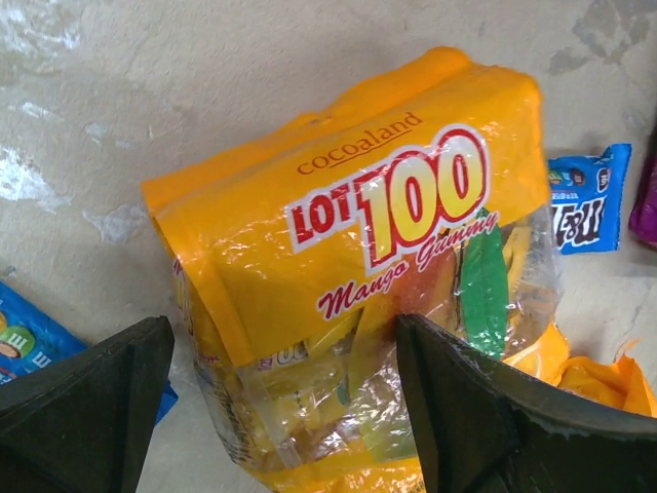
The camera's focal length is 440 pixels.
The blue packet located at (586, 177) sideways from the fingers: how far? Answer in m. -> 0.161 meters to the right, more or less.
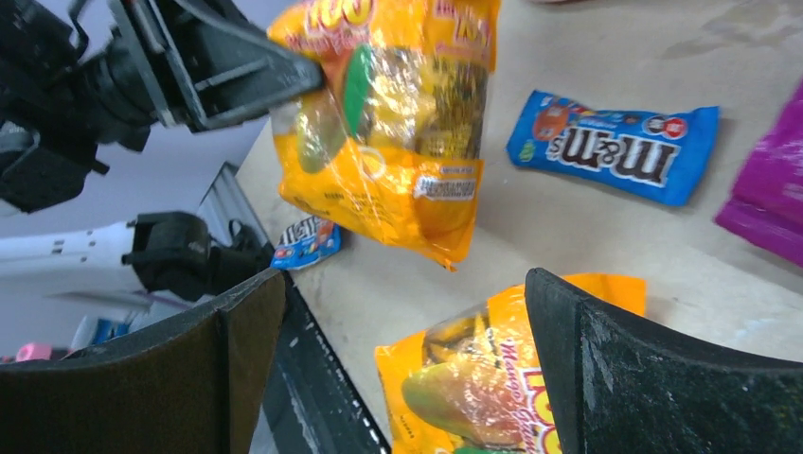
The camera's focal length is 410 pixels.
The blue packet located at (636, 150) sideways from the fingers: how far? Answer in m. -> 0.148 meters to the right, more or less.
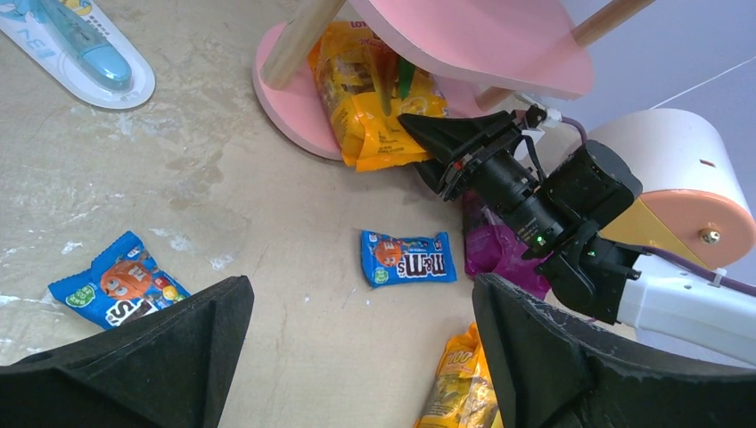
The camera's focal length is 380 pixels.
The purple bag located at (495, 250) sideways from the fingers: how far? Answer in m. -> 0.148 meters to the right, more or less.
